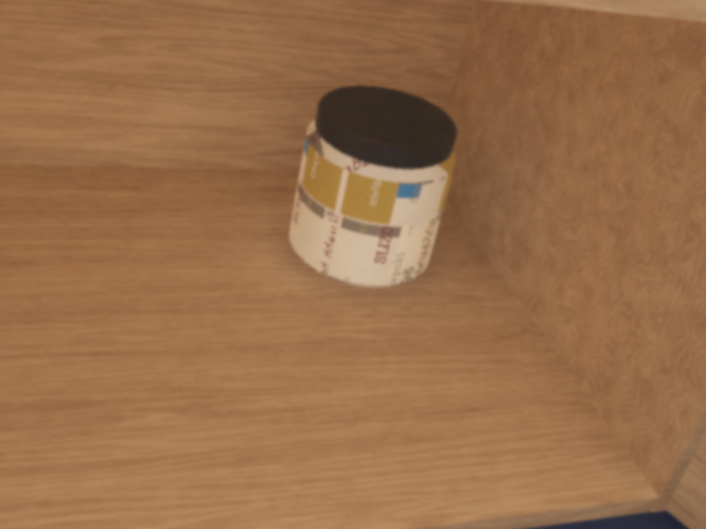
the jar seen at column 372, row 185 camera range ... 49 centimeters
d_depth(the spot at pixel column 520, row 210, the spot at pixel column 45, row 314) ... 9 centimeters
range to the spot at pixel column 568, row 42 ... 50 centimeters
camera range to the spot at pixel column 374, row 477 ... 41 centimeters
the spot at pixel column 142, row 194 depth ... 57 centimeters
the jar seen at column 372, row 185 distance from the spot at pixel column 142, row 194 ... 17 centimeters
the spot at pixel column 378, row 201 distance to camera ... 49 centimeters
